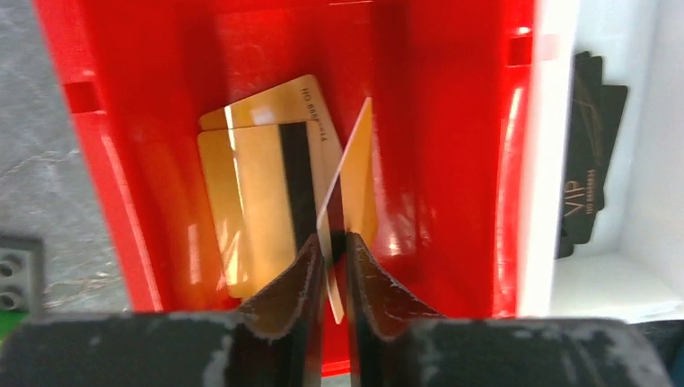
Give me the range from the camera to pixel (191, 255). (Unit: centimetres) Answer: 14.7
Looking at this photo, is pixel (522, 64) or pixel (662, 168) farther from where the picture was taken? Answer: pixel (662, 168)
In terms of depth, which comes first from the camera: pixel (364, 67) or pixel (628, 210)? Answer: pixel (364, 67)
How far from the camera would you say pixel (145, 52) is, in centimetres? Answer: 11.8
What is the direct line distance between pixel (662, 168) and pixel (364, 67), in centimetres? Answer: 15.2
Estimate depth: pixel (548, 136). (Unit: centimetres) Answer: 11.1
